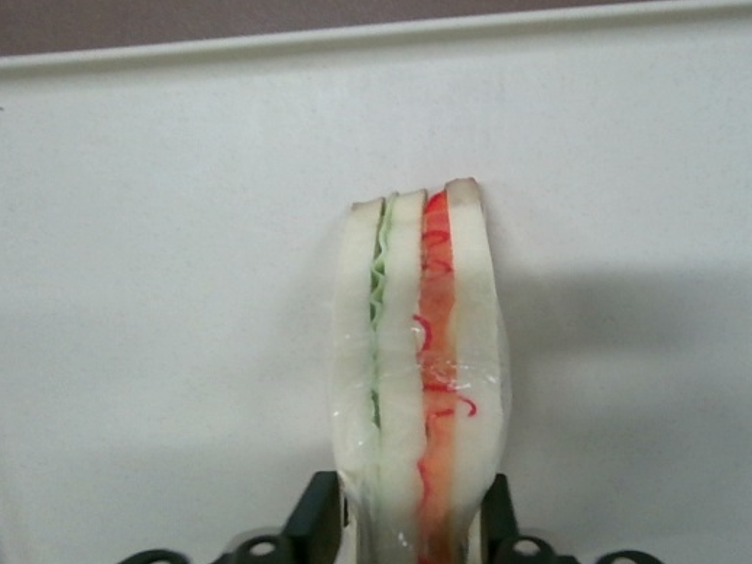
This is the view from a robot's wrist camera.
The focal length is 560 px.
how far is the sandwich at pixel column 423, row 386 away from the gripper tips
Use a full sentence. -> The gap between the jaw tips and the sandwich at pixel column 423, row 386 is about 4.1cm.
